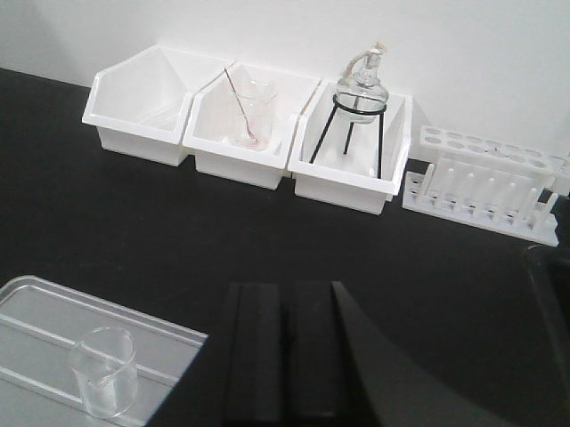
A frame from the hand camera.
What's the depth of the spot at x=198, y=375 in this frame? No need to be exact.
About 8 cm.

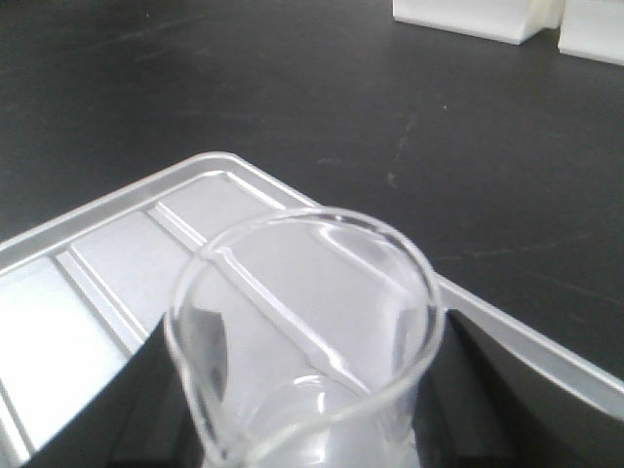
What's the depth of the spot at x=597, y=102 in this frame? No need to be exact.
About 33 cm.

